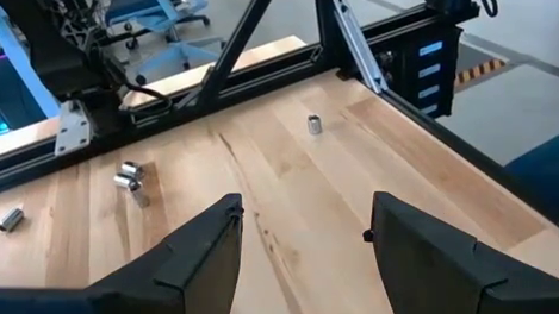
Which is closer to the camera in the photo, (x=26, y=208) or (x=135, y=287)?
(x=135, y=287)

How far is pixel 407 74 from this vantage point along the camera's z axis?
67.5cm

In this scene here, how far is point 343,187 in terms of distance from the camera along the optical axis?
1.369 feet

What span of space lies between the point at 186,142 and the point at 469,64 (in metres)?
1.94

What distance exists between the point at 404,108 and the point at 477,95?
1.53 m

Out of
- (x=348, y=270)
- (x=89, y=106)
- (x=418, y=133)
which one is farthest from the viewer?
(x=89, y=106)

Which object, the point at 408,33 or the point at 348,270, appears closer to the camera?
the point at 348,270

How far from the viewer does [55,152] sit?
1.750 feet

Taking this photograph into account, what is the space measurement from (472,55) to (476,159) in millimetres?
1974

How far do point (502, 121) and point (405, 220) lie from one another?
180.8 centimetres

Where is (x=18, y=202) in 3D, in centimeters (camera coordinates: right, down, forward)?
(-34.1, 6.0, 50.0)

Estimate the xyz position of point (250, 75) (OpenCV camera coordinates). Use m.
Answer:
(-0.047, -0.133, 0.626)

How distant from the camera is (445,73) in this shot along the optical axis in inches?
27.60

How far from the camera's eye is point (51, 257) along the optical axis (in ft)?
1.36

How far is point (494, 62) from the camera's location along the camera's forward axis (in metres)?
2.01

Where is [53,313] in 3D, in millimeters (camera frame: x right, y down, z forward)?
(-21, 14, 35)

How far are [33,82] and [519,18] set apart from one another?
278.5cm

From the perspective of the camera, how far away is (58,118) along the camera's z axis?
659 millimetres

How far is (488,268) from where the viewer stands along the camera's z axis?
65 millimetres

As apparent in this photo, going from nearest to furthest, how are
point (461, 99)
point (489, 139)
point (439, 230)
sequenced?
point (439, 230), point (489, 139), point (461, 99)

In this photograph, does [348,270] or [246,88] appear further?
[246,88]

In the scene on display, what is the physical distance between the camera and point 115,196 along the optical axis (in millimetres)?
475

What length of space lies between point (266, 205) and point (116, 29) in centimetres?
312.8
